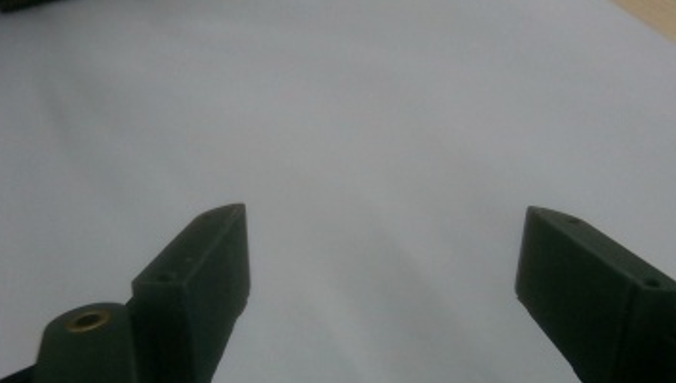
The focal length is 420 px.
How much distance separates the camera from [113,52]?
308mm

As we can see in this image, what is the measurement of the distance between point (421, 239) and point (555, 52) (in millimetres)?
198

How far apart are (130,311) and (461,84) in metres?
0.277

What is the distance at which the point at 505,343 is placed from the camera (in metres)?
0.203

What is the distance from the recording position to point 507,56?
0.313m

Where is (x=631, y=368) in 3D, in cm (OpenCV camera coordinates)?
(5.0, 3.0, 6.8)

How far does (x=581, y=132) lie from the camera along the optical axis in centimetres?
27.6

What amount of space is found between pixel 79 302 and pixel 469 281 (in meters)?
0.205

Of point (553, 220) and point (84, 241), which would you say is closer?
point (553, 220)

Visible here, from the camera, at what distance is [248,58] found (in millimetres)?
307

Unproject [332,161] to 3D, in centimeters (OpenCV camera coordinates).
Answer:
(-0.3, -1.9, 26.1)

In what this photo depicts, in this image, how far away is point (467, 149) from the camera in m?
0.268

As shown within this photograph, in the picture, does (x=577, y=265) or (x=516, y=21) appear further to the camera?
(x=516, y=21)

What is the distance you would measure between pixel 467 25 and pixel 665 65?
152mm

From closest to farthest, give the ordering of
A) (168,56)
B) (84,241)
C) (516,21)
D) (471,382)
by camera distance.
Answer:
1. (471,382)
2. (84,241)
3. (168,56)
4. (516,21)

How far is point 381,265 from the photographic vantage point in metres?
0.225

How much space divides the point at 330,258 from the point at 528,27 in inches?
9.93

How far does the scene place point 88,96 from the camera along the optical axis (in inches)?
11.27

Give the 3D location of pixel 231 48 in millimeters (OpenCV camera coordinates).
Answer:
(-79, -106, 313)

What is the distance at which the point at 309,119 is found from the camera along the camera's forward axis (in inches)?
10.94

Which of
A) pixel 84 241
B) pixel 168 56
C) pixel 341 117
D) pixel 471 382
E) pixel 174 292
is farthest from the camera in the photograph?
pixel 168 56

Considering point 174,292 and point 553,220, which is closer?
point 174,292

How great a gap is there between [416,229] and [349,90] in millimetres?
114
